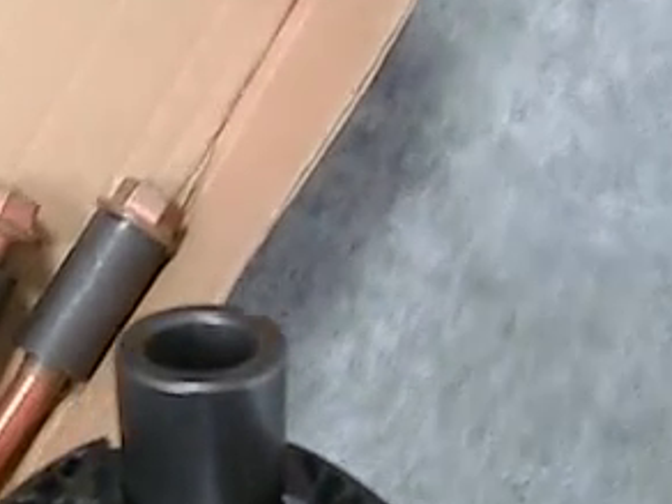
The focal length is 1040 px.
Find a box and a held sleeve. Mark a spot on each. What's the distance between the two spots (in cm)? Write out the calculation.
Box: pixel (304, 54), depth ≈ 22.2 cm
Held sleeve: pixel (203, 468), depth ≈ 11.9 cm
Offset across the image ≈ 7.7 cm
Depth offset = 22.2 - 11.9 = 10.3 cm
Straight-line distance = sqrt(offset across the image^2 + depth offset^2) = sqrt(7.7^2 + 10.3^2) = 12.9 cm
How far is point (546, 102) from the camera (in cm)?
26.3
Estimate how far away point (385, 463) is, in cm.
25.5
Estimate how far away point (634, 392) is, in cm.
27.3
